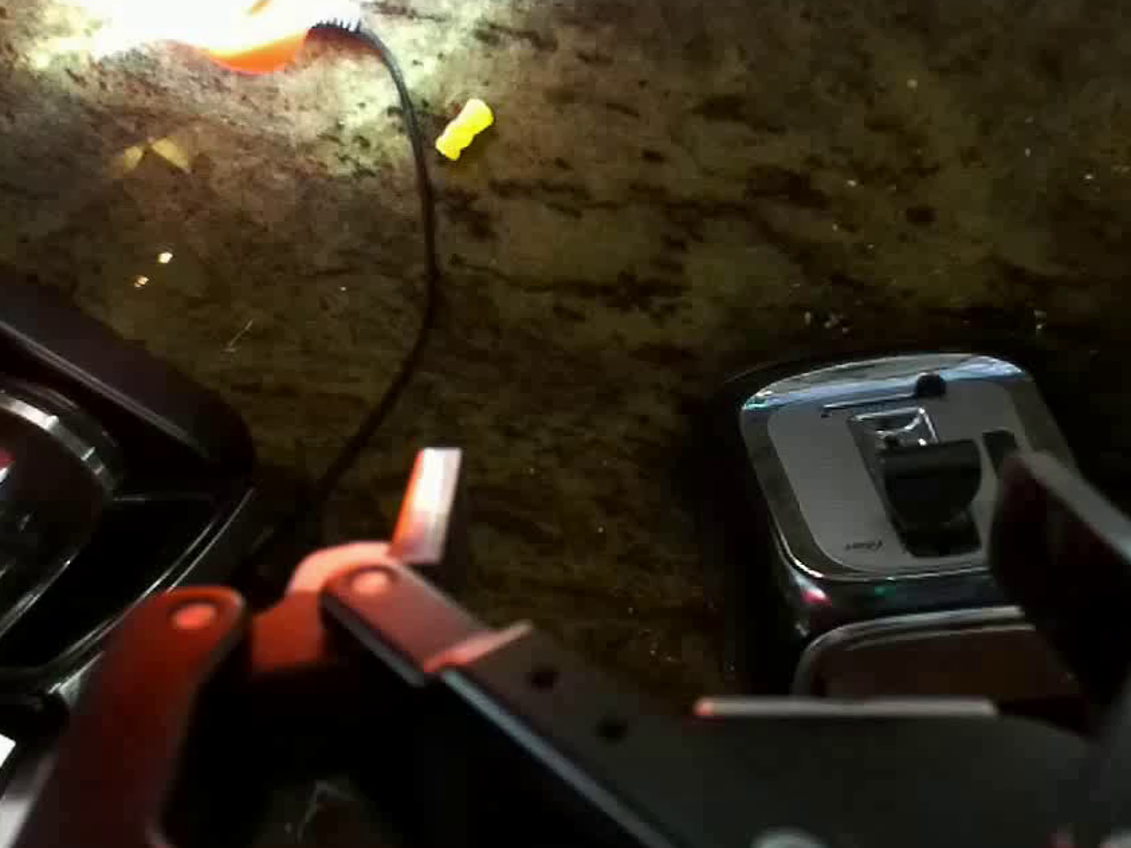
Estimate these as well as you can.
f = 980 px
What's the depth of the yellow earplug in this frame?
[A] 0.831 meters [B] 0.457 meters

B

